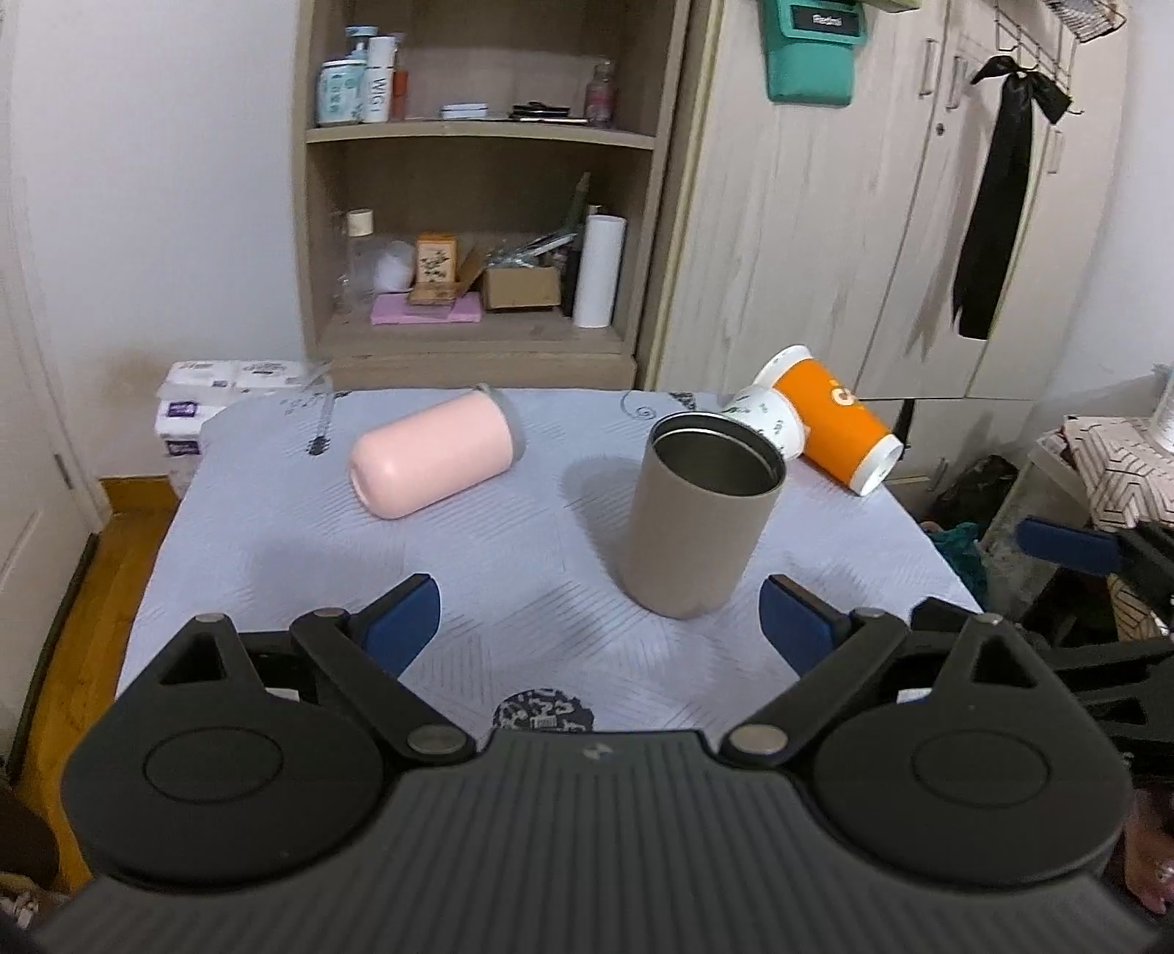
(1) Sweeping your eyes across the image from left to right, which do you reach first, the beige metal-lined cup @ (706, 465) or the pink tumbler?
Solution: the pink tumbler
(2) If the photo were rotated 180 degrees, which side of the pink tumbler would the beige metal-lined cup @ (706, 465) be on, right or left?
Solution: left
